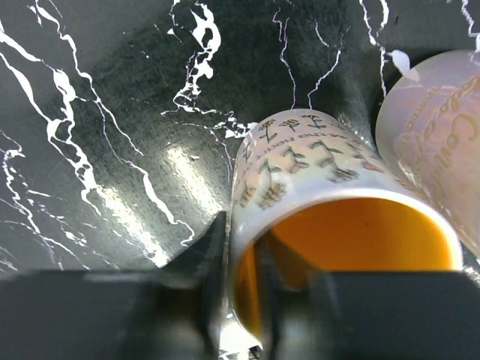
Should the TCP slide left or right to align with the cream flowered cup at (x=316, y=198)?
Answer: right
